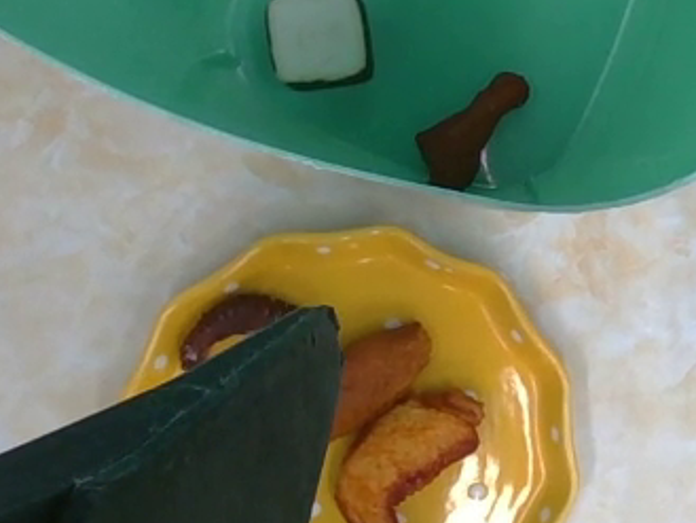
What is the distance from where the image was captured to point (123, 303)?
0.44 meters

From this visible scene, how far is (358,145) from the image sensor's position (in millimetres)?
426

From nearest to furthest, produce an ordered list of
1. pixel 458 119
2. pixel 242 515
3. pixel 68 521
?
pixel 68 521, pixel 242 515, pixel 458 119

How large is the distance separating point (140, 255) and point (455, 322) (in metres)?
0.14

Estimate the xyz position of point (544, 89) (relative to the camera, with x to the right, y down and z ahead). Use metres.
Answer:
(0.090, -0.079, 0.413)

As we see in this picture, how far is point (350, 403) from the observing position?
0.40 m

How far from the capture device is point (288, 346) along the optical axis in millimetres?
134

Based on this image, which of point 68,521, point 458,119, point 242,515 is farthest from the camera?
point 458,119

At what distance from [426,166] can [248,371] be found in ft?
1.01

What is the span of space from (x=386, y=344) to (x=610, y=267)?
0.11 meters

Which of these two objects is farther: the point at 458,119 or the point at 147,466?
the point at 458,119

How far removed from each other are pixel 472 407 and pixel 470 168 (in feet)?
0.35

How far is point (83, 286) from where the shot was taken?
1.453ft

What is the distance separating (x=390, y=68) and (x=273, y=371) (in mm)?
314

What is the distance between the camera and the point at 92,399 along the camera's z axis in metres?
0.44

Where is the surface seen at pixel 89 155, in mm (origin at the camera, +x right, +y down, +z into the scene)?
(-110, -47, 442)

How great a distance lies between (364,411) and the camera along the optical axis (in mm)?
405

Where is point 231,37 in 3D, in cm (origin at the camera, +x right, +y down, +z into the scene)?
(-5.0, -10.1, 43.2)

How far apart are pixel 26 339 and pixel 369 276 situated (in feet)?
0.50

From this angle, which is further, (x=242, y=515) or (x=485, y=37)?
(x=485, y=37)

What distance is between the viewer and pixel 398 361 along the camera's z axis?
40.2 centimetres

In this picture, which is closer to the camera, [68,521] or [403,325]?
[68,521]

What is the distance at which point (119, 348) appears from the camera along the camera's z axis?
1.447 feet
